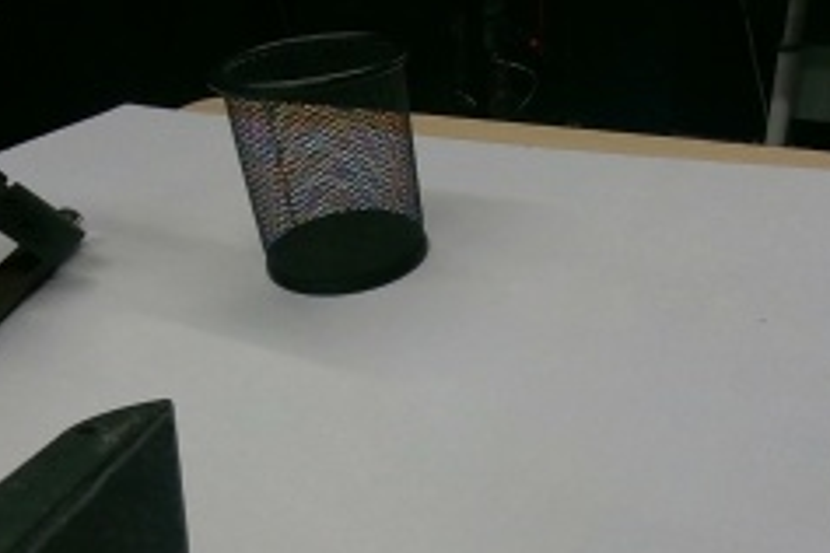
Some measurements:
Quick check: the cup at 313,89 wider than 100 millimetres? no
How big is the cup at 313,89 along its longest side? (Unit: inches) 5.0 inches or so.
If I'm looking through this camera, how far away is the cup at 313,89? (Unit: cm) 30.1 centimetres, roughly.
